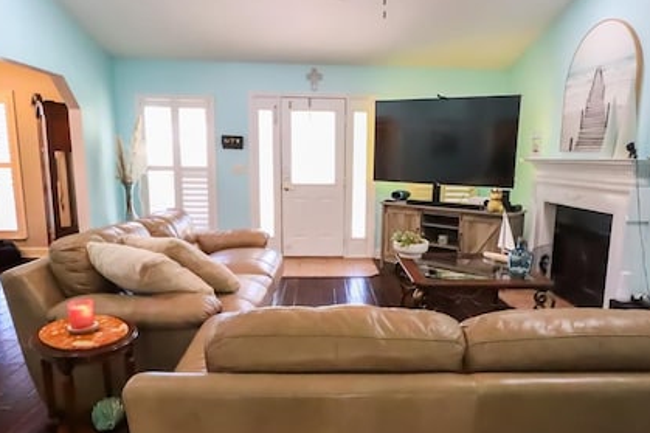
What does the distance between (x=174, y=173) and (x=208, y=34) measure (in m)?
1.72

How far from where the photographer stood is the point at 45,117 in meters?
4.81

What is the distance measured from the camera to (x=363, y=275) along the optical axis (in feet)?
15.2

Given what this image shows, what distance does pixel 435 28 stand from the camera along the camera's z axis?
424 centimetres

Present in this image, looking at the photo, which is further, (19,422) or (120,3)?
(120,3)

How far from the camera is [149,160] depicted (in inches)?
209

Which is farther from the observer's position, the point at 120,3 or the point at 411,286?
the point at 120,3

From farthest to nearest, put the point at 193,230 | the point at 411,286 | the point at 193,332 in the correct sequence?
the point at 193,230
the point at 411,286
the point at 193,332

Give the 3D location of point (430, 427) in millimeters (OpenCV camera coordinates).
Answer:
(264, 522, 1003)

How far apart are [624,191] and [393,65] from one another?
3.05 metres

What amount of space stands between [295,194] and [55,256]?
11.4 ft

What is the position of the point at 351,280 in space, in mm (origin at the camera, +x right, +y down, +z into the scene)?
(302, 690, 4461)

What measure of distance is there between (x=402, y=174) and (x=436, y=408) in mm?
3992

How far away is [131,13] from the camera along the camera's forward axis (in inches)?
165

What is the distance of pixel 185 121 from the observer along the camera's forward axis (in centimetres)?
524

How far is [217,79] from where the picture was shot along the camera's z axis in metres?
5.17

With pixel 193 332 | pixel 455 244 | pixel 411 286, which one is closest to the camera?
pixel 193 332

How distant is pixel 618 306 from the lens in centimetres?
289

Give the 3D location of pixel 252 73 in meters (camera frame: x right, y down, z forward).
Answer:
(-0.87, -1.74, 5.16)

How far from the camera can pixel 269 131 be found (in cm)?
525

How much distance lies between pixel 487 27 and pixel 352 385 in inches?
168

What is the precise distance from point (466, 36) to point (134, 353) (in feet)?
13.9

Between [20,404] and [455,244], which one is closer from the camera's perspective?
[20,404]
